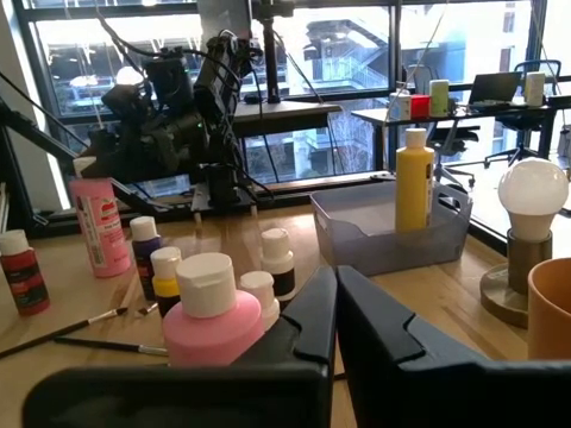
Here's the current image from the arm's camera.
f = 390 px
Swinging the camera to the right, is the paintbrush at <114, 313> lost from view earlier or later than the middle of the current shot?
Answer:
Earlier.
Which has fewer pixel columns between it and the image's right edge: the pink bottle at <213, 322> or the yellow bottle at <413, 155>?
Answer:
The yellow bottle.
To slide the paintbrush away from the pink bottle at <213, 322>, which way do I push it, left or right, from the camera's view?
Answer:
Left.
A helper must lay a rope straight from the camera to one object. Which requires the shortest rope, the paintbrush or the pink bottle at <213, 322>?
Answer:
The pink bottle.
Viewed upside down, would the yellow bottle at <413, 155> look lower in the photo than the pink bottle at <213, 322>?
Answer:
Yes.
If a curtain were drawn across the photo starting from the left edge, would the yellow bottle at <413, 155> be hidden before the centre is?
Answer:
No.
